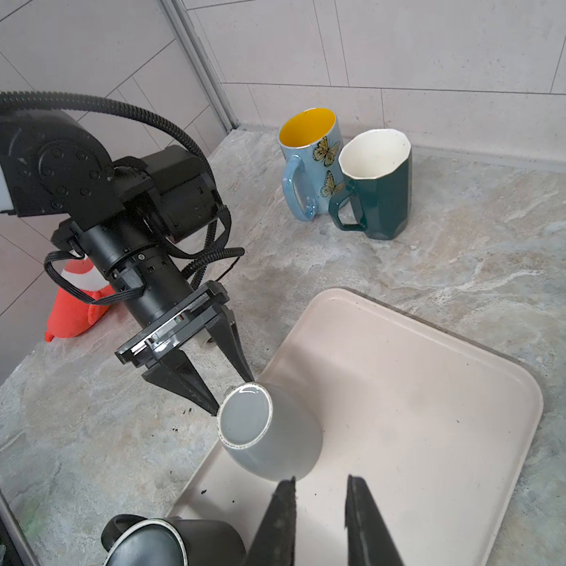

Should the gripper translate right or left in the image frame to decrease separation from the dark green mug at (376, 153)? right
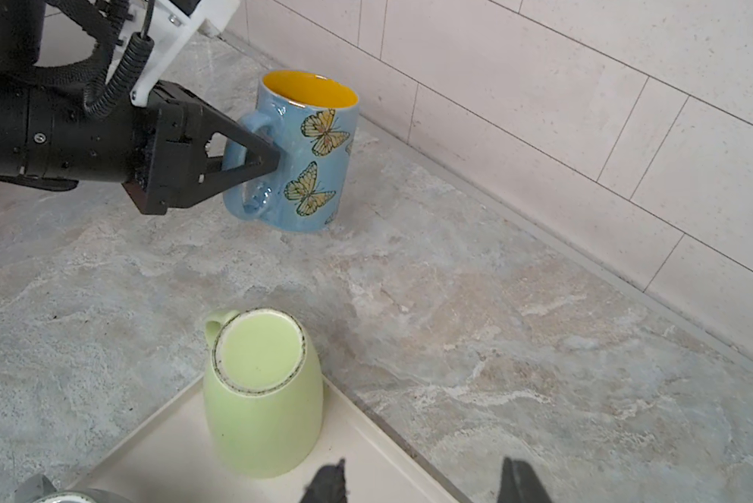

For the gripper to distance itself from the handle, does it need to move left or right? right
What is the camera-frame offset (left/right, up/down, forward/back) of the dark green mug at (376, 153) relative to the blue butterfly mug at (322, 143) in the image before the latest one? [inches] right by 2.7, then down by 0.7, then back by 0.5
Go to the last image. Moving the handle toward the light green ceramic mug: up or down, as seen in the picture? down
